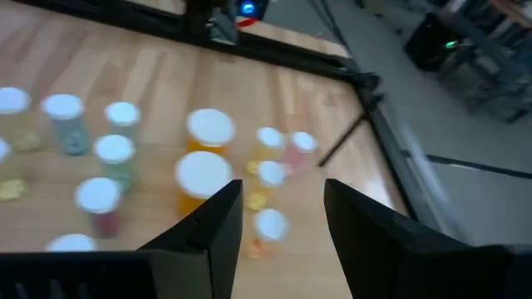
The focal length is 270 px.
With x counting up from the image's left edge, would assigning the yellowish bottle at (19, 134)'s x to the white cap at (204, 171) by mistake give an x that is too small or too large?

too small

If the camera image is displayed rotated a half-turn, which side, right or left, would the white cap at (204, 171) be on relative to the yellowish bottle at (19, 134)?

left

